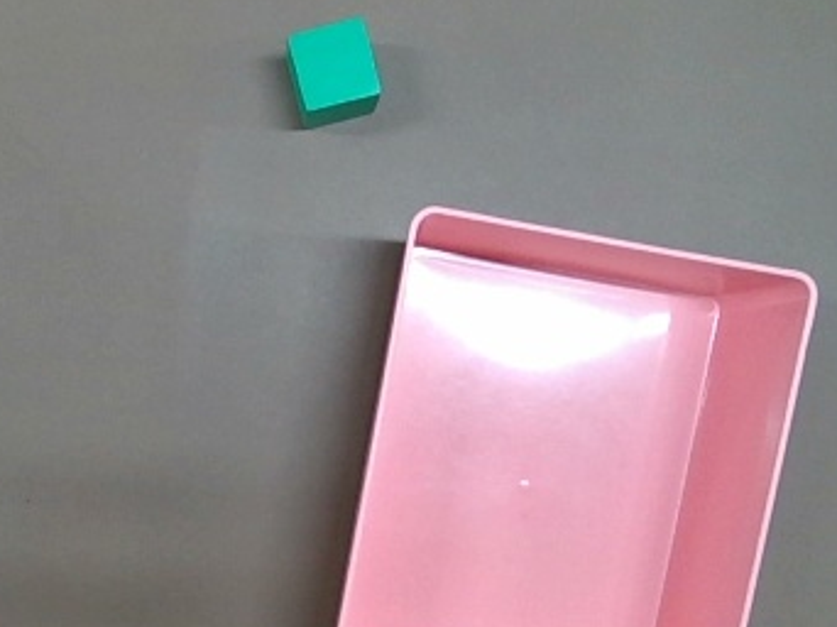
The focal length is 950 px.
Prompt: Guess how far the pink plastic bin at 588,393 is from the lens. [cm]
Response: 64.5

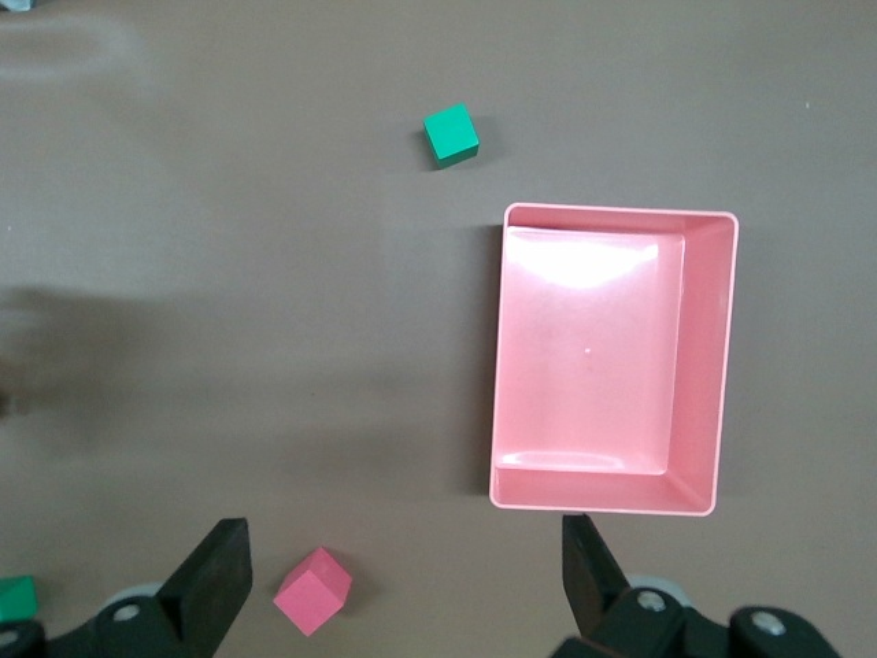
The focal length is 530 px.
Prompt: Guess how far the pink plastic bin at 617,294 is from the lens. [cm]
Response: 64.0

